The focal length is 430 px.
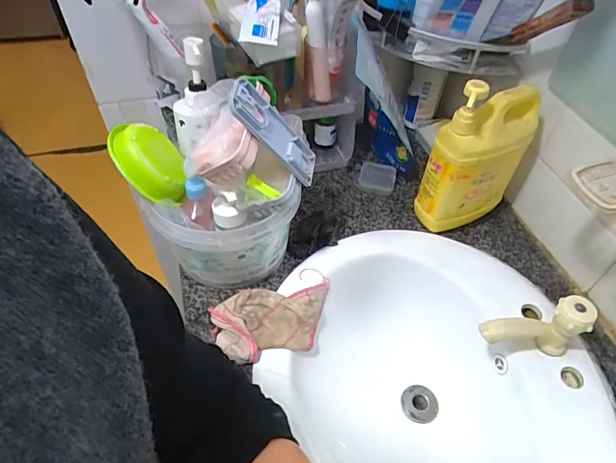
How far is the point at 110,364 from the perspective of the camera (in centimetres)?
20.4

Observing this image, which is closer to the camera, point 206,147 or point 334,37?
point 206,147

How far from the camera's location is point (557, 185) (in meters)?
0.720

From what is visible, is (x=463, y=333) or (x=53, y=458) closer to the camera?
(x=53, y=458)

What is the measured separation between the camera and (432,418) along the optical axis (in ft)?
2.191

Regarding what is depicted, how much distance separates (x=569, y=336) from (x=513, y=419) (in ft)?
0.527

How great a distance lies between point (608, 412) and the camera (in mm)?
554

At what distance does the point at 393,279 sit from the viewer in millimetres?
683

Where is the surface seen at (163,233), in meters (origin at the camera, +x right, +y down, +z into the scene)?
(-0.190, 0.003, 0.566)

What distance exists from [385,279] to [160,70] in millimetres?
499

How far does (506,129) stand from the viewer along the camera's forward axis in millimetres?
601

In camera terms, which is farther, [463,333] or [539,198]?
[539,198]

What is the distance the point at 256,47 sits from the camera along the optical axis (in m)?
0.646

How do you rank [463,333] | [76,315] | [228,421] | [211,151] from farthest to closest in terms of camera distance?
[463,333] > [211,151] > [228,421] > [76,315]

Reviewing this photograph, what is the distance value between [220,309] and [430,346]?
1.101 ft

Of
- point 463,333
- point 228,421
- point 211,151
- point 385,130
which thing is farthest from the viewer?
point 385,130

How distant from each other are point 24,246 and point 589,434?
0.672 meters

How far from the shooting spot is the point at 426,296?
67.8 centimetres

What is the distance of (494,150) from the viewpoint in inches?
24.00

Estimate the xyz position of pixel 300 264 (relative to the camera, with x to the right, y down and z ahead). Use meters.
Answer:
(-0.011, 0.052, 0.677)

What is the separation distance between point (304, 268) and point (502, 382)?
1.094 feet

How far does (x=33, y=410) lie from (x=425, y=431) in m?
0.631

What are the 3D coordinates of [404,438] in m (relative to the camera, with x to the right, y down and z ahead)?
(0.151, 0.324, 0.676)
